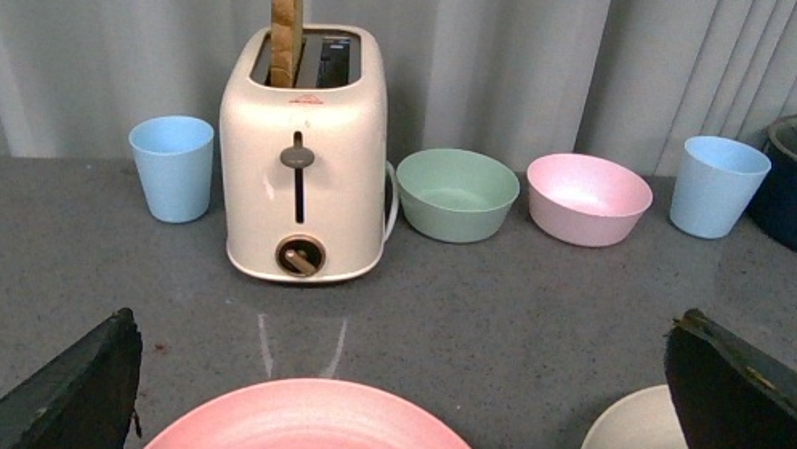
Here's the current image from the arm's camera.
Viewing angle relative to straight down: 57°
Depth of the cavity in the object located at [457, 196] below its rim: 1.5 in
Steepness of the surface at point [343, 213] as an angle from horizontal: 90°
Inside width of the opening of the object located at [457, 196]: 4.7 in
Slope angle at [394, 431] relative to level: 41°
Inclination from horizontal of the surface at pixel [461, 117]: 86°
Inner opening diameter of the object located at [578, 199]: 4.3 in
